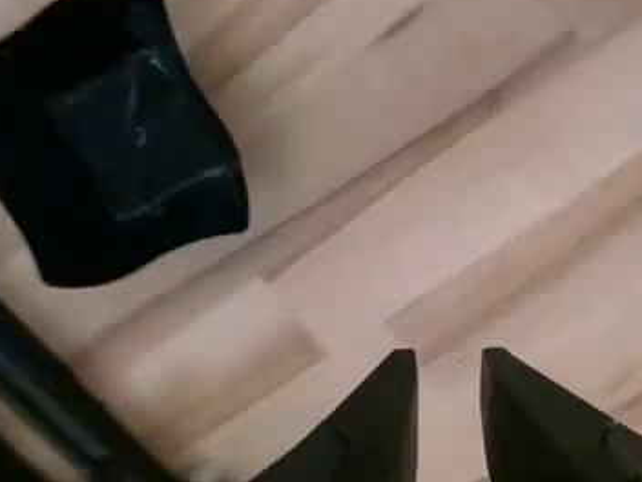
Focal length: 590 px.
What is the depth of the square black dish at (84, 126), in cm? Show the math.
True size ≈ 8.7 cm
Edge pixels: (34, 17), (152, 261)
Size in pixels = √((152 - 34)² + (261 - 17)²) = 271 px
Distance from the camera = focal length · true size / size in pixels = 590 · 8.7 / 271 = 18.9 cm
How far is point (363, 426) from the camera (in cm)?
7.3
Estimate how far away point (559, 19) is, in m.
0.205
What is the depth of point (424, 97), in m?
0.216
